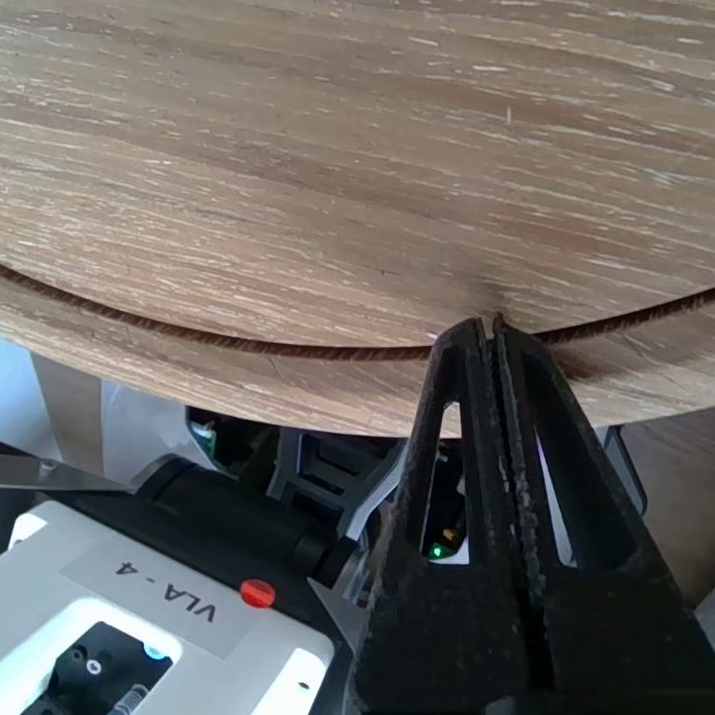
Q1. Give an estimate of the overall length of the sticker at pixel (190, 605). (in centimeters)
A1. 9.8 cm

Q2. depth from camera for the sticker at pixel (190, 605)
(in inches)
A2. 15.1 in

